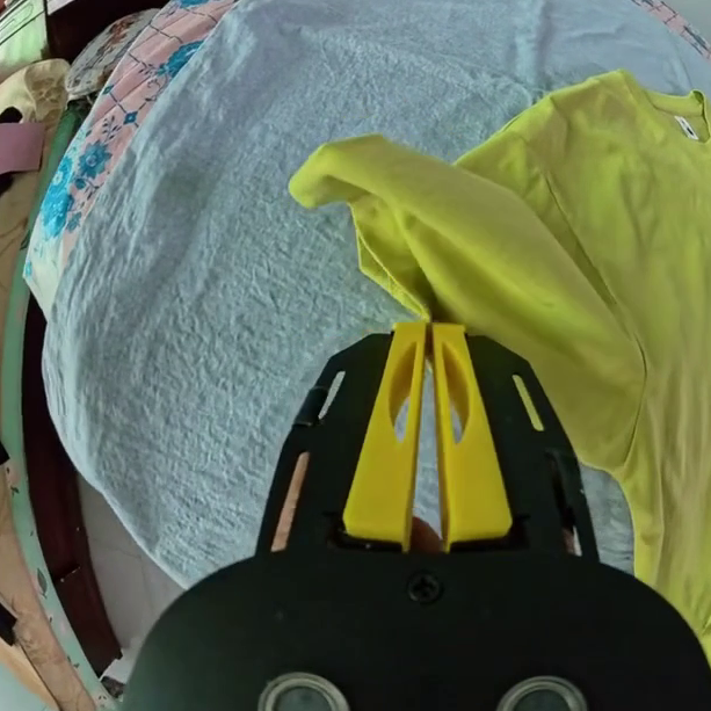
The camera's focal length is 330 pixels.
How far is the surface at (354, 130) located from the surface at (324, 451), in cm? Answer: 21 cm
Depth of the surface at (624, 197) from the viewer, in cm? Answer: 19 cm, roughly.
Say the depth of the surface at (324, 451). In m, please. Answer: 0.08 m, roughly.
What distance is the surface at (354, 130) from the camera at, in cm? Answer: Maybe 20 cm.
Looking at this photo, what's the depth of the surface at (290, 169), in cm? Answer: About 19 cm.
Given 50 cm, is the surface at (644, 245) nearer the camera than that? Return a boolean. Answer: True
